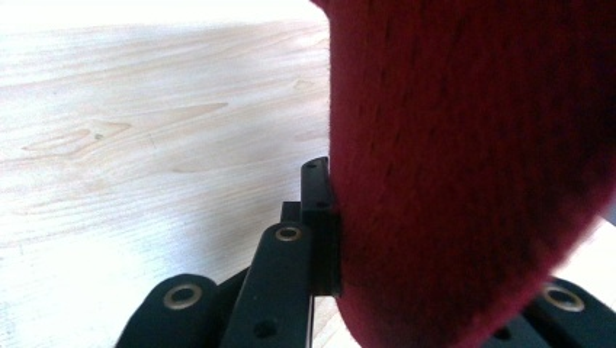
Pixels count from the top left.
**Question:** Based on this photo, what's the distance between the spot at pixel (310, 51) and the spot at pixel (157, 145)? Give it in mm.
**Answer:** 183 mm

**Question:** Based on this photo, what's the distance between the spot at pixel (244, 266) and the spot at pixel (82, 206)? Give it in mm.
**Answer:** 100 mm

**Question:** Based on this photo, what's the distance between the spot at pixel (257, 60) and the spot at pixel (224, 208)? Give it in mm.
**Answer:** 161 mm

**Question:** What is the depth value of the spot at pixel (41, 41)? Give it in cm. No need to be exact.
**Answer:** 25 cm

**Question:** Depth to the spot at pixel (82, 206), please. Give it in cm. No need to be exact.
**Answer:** 18 cm

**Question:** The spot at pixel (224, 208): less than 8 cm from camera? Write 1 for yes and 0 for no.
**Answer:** 0

